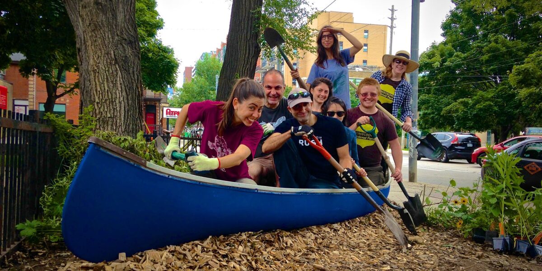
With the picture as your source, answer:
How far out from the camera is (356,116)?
4.82m

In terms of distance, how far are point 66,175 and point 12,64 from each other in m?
30.0

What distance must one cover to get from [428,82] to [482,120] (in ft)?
18.7

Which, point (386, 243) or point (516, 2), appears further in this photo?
point (516, 2)

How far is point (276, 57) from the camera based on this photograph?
1164 cm

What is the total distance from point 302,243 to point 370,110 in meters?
2.12

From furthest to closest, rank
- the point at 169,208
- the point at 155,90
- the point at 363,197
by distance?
the point at 155,90, the point at 363,197, the point at 169,208

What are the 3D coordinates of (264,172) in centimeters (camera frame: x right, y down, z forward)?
(-6, 37, 409)

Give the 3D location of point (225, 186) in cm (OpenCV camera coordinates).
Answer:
(-32, 36, 281)

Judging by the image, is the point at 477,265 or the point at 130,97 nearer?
the point at 477,265

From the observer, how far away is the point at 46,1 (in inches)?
395

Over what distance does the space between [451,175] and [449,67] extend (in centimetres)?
1429

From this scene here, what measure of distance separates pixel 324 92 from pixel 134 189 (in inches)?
102

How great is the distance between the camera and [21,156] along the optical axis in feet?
10.5

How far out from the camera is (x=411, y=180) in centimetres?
976

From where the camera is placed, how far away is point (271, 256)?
9.77 feet

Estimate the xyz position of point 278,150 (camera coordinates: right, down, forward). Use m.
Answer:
(0.08, 0.14, 3.83)

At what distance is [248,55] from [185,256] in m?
4.50

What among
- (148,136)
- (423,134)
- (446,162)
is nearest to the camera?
(423,134)

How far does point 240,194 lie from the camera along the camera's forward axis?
2.93 metres

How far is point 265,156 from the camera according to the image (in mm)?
4398

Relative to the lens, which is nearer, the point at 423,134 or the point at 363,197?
the point at 363,197

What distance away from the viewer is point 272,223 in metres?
3.33
